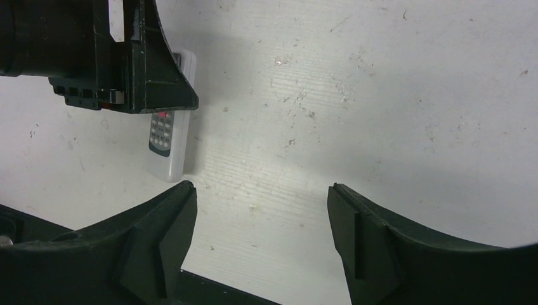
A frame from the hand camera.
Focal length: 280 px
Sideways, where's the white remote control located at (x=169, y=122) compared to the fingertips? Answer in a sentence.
Relative to the jaws, the side-to-side position of the white remote control located at (x=169, y=122) is 0.099 meters left.

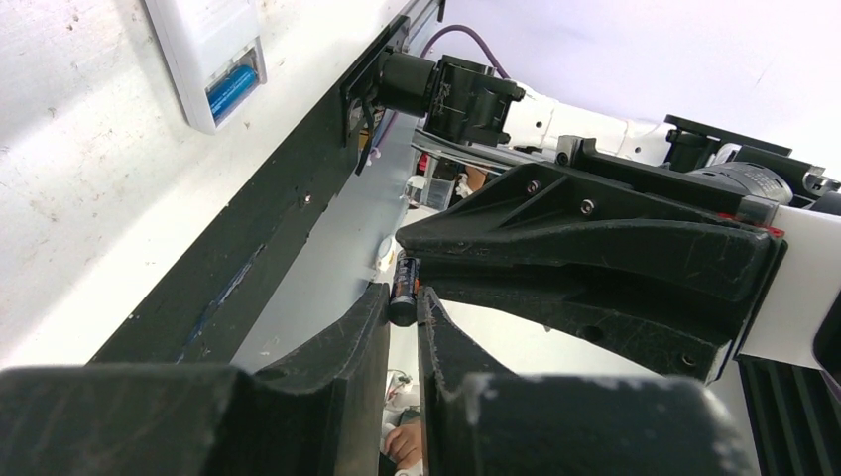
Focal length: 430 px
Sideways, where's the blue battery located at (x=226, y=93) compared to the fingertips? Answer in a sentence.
Relative to the jaws, the side-to-side position of the blue battery located at (x=226, y=93) is 0.093 meters left.

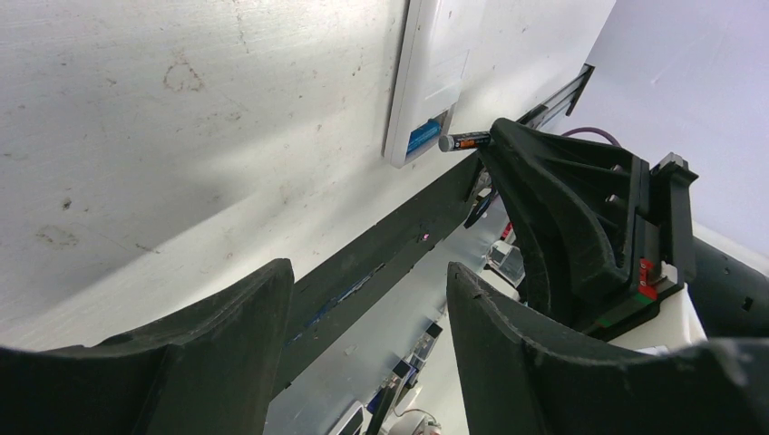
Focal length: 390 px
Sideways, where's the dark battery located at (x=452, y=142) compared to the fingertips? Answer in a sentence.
Relative to the jaws, the side-to-side position of the dark battery located at (x=452, y=142) is 0.044 meters right.

